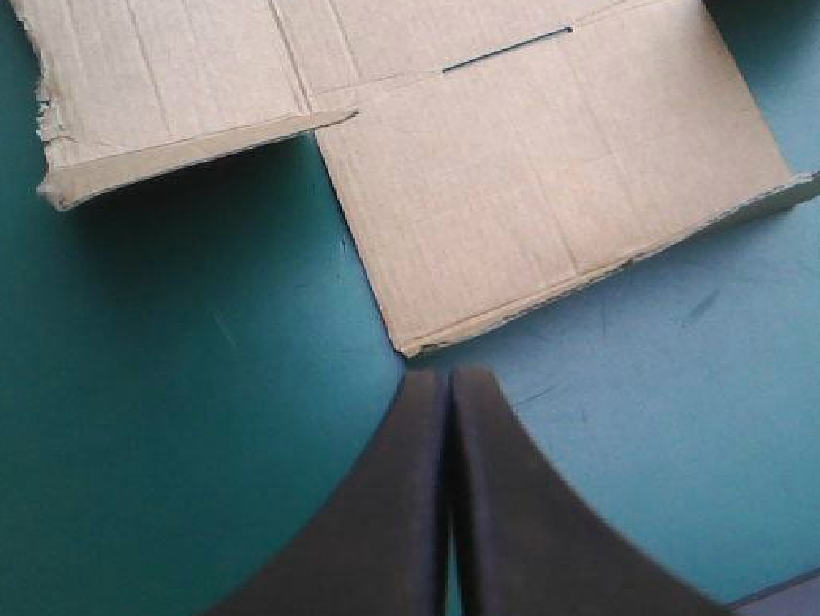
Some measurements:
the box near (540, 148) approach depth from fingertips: 0.202m
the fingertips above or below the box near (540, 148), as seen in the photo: below
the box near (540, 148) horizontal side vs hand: right
